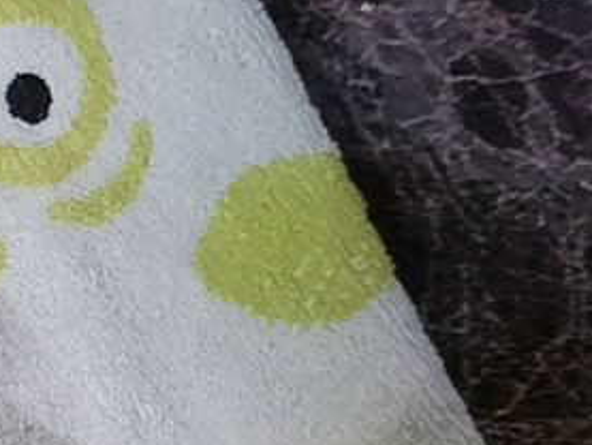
> Please tell me the depth of point [240, 172] as seen from the camera.
A: 3.2 centimetres B: 5.1 centimetres C: 8.1 centimetres D: 12.9 centimetres
D
> If I'm looking through this camera, how far away is point [432, 334]?
A: 1.8 centimetres B: 3.6 centimetres C: 7.0 centimetres D: 13.6 centimetres
D
> What's the distance to point [229, 360] from the camera position?
A: 3.6 centimetres B: 6.7 centimetres C: 24.3 centimetres D: 12.8 centimetres
D
> Checking: how far is point [298, 401] from my camera right now?
A: 6.2 centimetres B: 12.8 centimetres
B
> what depth is point [488, 178] at
A: 4.1 centimetres B: 9.0 centimetres C: 13.4 centimetres D: 6.0 centimetres
C
> Distance of point [195, 202] from the lens?
A: 23.1 centimetres B: 13.0 centimetres
B
